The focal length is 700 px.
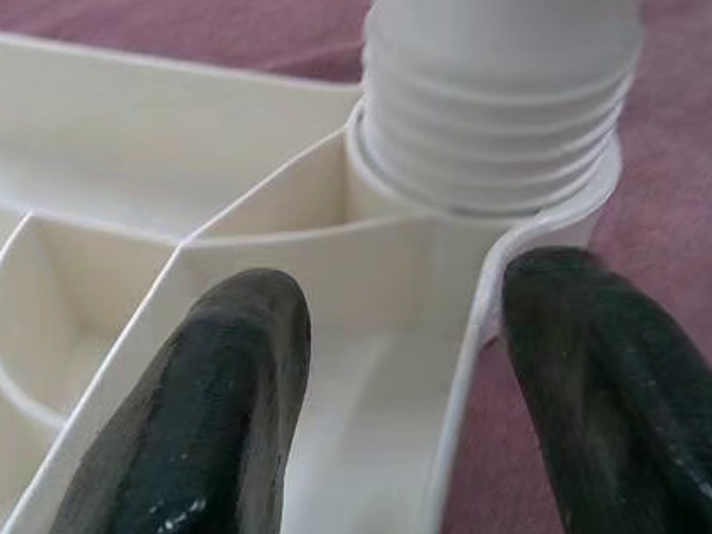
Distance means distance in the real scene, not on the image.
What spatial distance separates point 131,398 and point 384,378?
88 mm

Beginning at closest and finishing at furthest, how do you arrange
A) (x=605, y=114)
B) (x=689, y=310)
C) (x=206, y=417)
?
(x=206, y=417) < (x=605, y=114) < (x=689, y=310)

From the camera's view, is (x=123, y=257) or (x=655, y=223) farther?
(x=655, y=223)

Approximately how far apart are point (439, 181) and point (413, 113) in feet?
0.049

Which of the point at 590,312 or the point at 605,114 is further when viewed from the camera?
the point at 605,114

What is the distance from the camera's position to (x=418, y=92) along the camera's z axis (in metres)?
0.120

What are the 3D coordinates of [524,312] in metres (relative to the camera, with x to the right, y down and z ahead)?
(0.022, 0.006, 0.092)

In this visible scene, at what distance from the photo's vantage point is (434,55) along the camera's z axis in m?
0.115

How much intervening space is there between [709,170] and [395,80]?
5.43 inches

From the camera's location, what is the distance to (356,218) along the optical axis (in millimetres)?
158

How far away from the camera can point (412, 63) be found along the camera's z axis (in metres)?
0.118

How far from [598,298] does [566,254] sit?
0.057ft

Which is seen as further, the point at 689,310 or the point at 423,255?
the point at 689,310

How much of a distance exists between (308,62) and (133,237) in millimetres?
123

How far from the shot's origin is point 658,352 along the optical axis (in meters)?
0.067

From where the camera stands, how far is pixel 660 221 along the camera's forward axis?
0.656 ft

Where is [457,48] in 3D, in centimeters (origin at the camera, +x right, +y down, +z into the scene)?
(1.7, -3.6, 11.2)

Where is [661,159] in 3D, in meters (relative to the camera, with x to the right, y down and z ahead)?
(0.098, -0.035, 0.218)

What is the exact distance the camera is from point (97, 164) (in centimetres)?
20.9

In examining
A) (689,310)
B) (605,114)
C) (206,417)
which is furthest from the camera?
(689,310)

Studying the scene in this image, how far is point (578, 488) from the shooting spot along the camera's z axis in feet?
0.245

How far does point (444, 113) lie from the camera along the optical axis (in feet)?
0.392

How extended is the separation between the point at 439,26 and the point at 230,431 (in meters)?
0.079
